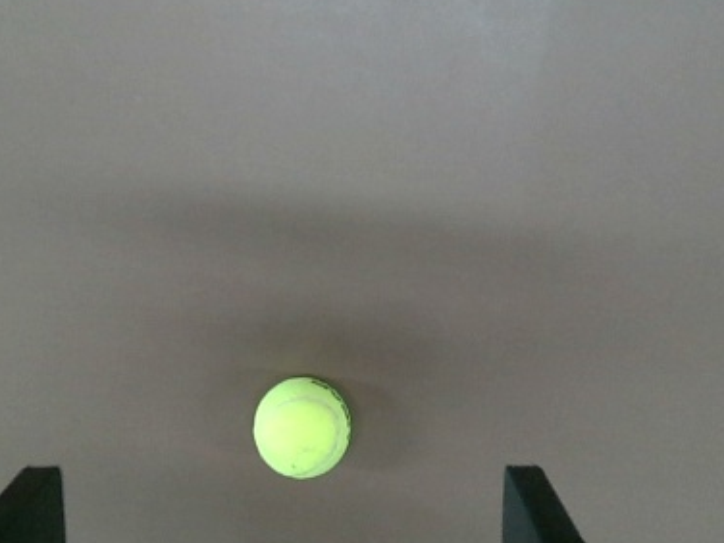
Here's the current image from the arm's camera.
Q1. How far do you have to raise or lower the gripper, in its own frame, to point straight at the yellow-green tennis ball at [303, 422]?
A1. 0.115 m down.

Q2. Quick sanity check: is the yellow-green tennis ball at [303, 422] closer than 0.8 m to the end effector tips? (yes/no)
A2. Yes.

